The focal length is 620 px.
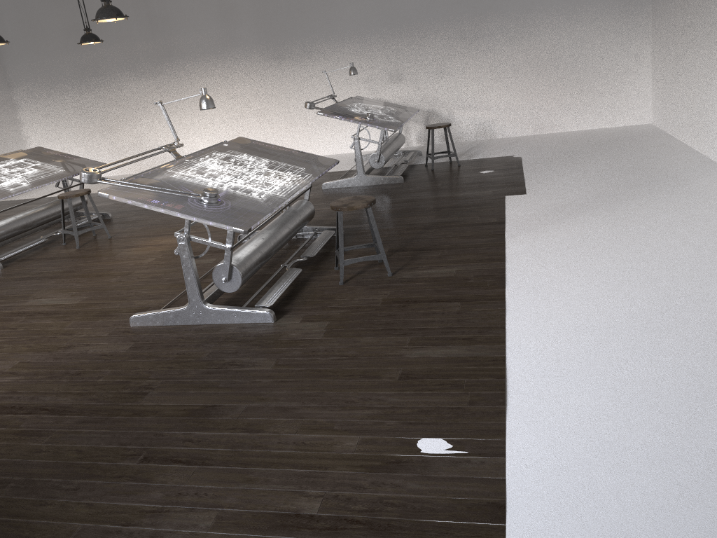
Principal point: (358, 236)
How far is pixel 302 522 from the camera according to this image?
2.06 meters

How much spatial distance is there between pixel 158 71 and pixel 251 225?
25.2ft

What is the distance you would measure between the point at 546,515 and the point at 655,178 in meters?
4.62

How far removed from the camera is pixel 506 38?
8.85m

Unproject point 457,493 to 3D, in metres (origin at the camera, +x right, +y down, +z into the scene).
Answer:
(0.34, 0.87, 2.10)

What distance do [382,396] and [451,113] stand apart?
283 inches

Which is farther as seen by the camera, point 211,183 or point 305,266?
point 305,266

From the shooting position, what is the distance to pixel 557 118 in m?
9.04

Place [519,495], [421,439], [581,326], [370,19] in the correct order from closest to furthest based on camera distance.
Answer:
[519,495] < [421,439] < [581,326] < [370,19]

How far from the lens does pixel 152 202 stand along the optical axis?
352cm

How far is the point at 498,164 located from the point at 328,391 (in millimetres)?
5145

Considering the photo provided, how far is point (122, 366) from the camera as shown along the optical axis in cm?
340

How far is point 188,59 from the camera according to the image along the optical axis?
32.8 ft

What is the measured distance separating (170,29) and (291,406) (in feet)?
28.4

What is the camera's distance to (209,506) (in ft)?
7.22

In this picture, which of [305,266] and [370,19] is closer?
[305,266]

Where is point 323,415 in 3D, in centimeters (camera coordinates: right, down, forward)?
(-15, 77, 266)

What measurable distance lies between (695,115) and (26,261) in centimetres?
700

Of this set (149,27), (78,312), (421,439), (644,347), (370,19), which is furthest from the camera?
(149,27)

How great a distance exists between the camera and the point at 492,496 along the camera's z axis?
2.06m

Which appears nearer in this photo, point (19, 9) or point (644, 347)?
point (644, 347)

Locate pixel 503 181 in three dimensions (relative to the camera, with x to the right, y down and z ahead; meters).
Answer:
(1.53, -0.58, 6.51)

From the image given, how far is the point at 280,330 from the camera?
11.7 ft
